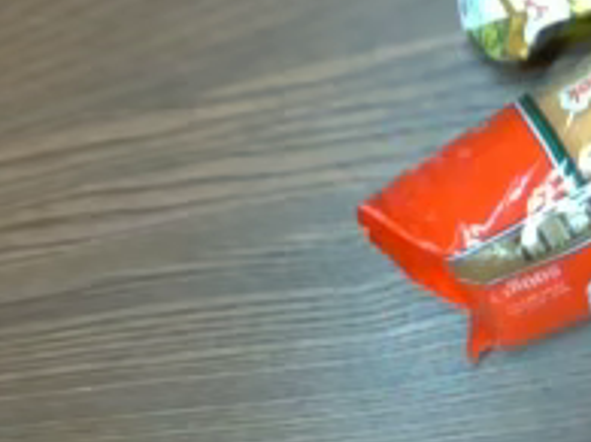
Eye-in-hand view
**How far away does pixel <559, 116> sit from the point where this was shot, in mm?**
316 mm.

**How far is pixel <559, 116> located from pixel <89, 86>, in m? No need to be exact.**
0.22 m.

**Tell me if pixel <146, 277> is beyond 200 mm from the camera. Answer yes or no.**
Yes.

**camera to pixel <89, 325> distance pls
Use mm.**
433 mm.

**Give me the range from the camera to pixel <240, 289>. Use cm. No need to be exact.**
42 cm.

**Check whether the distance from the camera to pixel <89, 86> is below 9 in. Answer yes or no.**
No.

